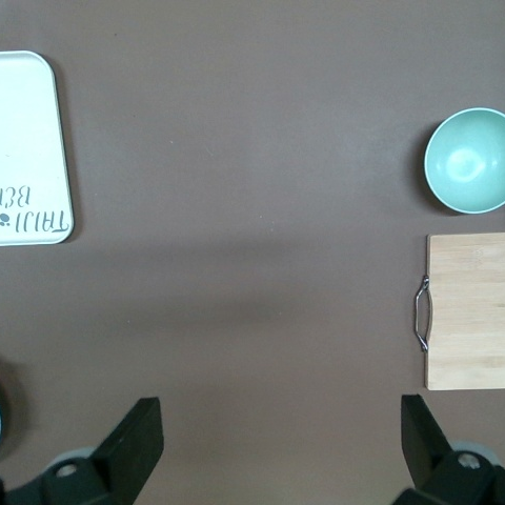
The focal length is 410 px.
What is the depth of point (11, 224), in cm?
59.6
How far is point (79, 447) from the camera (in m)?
0.654
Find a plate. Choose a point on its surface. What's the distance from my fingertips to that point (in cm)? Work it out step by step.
Where the fingertips would meet: at (282, 402), depth ≈ 16.4 cm
Plate: at (20, 200), depth ≈ 59.0 cm
Forward = object depth - fingertip depth = 59.0 - 16.4 = 42.6 cm
Right of the fingertips ≈ -41.2 cm
Down from the fingertips ≈ -13.8 cm
Total distance = √(forward² + right² + down²) = √(42.6² + (-41.2)² + (-13.8)²) = 60.8 cm
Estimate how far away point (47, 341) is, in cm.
62.6
